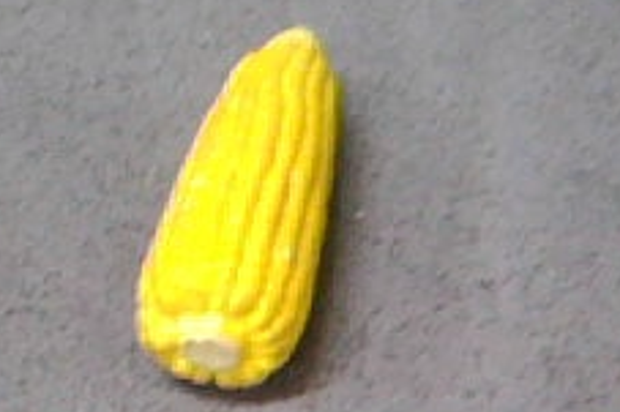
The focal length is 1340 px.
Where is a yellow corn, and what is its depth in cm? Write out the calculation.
Location: (230, 263)
Opposite edges: (174, 190), (327, 220)
Size in the image = sqrt((327 - 174)**2 + (220 - 190)**2) = 156 px
Physical size ~ 4.8 cm
Distance from the camera = focal length * physical size / size in the image = 1340 * 4.8 / 156 = 41.2 cm
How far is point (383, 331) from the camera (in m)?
0.428
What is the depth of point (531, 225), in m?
0.467
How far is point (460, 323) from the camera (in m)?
0.429
